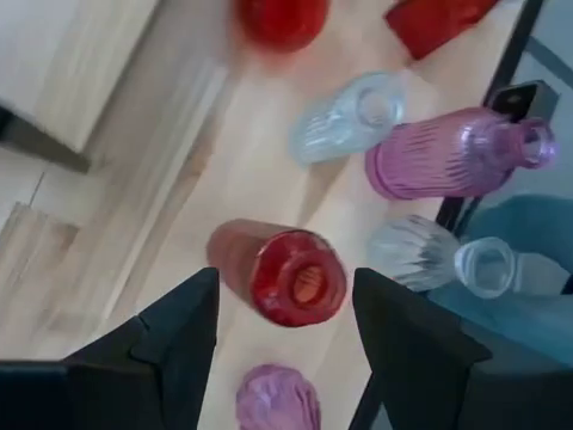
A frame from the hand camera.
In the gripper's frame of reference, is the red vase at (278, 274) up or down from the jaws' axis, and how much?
down: 34 millimeters
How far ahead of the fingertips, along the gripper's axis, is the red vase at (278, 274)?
70 millimeters
